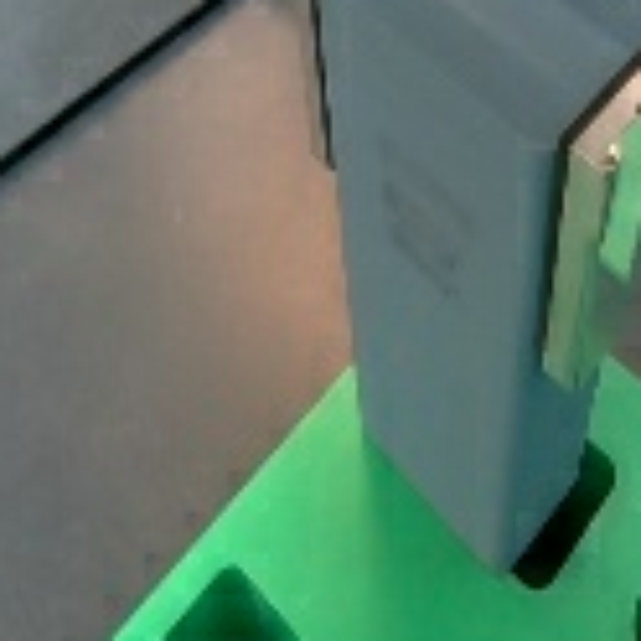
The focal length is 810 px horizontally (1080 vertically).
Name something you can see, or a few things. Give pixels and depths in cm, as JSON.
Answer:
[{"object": "block", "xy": [447, 245], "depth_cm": 13.5}]

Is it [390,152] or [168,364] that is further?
[168,364]

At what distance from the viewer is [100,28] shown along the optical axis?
1.198 ft

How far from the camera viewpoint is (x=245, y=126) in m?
0.347

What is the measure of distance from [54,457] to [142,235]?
77mm

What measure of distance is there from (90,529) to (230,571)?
0.275ft

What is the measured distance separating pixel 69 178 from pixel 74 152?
11 mm

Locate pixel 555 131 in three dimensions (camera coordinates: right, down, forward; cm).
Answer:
(3.2, -1.9, 10.7)

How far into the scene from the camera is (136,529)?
0.859 feet

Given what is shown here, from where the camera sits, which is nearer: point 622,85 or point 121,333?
point 622,85

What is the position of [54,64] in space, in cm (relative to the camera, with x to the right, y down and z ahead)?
(-11.0, -8.0, 35.7)

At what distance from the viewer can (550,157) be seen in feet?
0.352

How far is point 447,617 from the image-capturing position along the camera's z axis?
183 millimetres

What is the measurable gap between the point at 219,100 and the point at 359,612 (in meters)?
0.215

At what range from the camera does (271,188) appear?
1.078ft

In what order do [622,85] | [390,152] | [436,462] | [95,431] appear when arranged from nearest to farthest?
[622,85] < [390,152] < [436,462] < [95,431]

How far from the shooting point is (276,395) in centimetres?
28.0

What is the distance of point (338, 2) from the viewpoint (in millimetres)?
130
